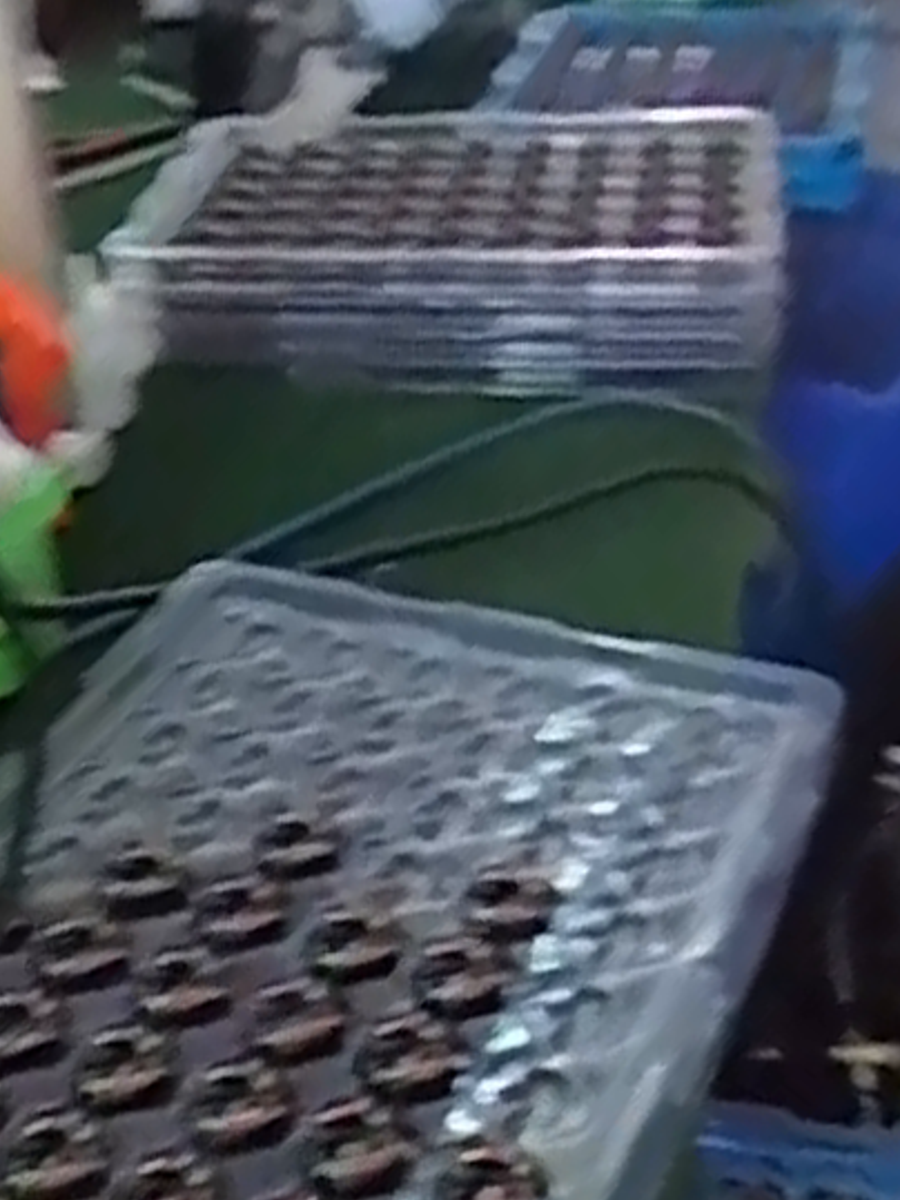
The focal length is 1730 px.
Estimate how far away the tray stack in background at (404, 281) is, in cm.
107.8
